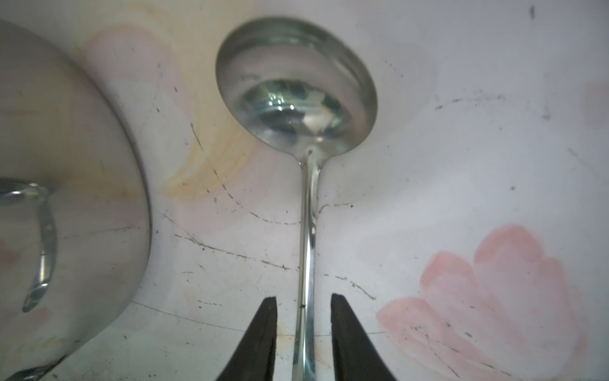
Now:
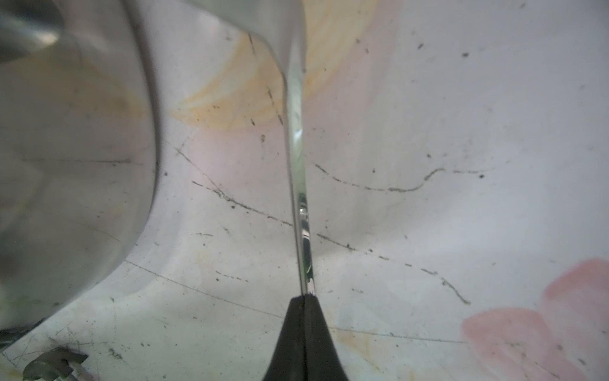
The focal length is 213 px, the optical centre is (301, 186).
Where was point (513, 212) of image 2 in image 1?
[379, 227]
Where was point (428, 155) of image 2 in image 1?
[316, 197]
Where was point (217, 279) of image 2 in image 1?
[200, 307]
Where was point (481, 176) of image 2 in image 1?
[352, 206]
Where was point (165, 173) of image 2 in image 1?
[156, 231]
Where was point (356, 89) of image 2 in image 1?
[264, 163]
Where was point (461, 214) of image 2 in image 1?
[348, 233]
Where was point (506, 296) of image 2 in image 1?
[397, 289]
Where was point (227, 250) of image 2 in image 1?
[203, 282]
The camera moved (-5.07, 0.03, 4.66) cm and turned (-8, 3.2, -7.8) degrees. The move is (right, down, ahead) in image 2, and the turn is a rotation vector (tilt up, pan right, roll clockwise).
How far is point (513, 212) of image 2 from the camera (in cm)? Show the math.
Same point in image 1: (379, 227)
Lens distortion: small
Corrected for the turn = (379, 227) rotated by (8, -3.2, 7.8) degrees = (360, 205)
Shift in x = 360 - 513 = -153 px
Pixels from centre = 360 - 301 = 59 px
Depth = (focal length × move right - pixels from centre × move ahead) / shift = (213 × (-5.07) - 59 × 4.66) / (-153) = (-1079.91 - 274.94) / (-153) = -1354.85 / (-153) = 8.9 cm
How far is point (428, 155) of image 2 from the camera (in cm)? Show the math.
Same point in image 1: (316, 197)
Lens distortion: small
Corrected for the turn = (316, 197) rotated by (8, -3.2, 7.8) degrees = (305, 168)
Shift in x = 305 - 428 = -123 px
Pixels from centre = 305 - 301 = 4 px
Depth = (focal length × move right - pixels from centre × move ahead) / shift = (213 × (-5.07) - 4 × 4.66) / (-123) = (-1079.91 - 18.64) / (-123) = -1098.55 / (-123) = 8.9 cm
